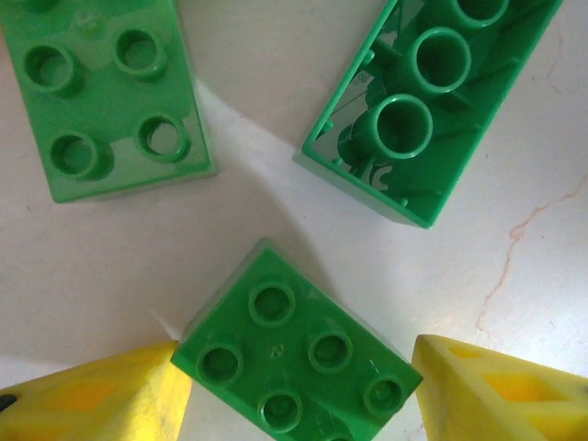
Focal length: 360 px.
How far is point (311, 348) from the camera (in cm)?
7.4
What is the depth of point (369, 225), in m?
0.097
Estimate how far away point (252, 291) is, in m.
0.073
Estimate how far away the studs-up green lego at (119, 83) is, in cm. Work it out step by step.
True span ≈ 3.1 cm
Edge pixels: (27, 107), (187, 66)
Span in pixels = sqrt((187 - 27)^2 + (107 - 66)^2) = 165 px
Distance from the camera = focal length * true span / span in pixels = 360 * 3.1 / 165 = 6.8 cm
